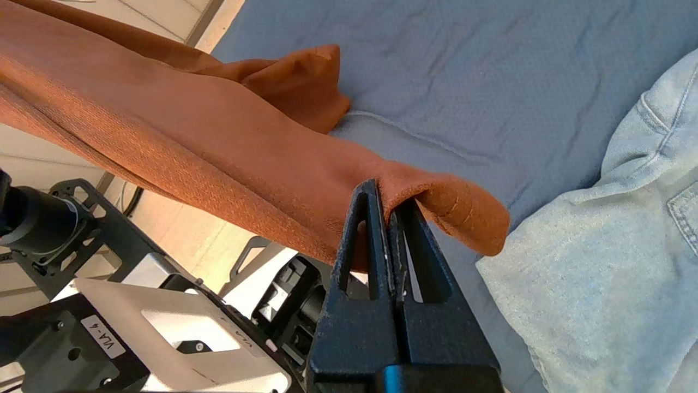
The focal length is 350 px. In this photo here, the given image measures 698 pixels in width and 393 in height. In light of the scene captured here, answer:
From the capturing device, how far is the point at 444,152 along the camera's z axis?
0.46 metres

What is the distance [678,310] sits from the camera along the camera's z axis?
13.23 inches

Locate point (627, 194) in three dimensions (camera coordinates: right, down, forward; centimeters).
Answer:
(29.4, -0.3, 36.9)

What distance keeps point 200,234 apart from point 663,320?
1.33 metres

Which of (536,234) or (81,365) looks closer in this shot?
(81,365)

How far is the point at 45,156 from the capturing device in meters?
1.23

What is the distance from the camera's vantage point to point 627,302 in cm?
35.8

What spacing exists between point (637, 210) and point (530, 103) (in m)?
0.17

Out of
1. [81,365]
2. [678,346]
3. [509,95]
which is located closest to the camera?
[81,365]

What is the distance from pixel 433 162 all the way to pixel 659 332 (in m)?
0.29

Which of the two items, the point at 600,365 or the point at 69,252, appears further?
the point at 69,252

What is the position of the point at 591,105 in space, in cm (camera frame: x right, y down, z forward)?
(28.2, -10.8, 40.8)

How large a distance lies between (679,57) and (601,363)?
0.34m

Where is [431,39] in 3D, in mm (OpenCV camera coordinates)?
(112, -220, 487)

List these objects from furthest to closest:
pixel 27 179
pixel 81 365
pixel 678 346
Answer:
pixel 27 179 > pixel 678 346 > pixel 81 365

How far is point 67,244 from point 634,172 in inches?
29.32

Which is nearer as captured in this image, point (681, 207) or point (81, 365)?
point (81, 365)

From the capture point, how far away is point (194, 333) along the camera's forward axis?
41.6 cm

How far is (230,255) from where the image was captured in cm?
129.6

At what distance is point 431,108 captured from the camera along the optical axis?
1.560 ft

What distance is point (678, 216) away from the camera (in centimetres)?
35.6

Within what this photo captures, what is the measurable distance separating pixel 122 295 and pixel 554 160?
470 millimetres

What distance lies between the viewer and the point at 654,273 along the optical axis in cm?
35.2
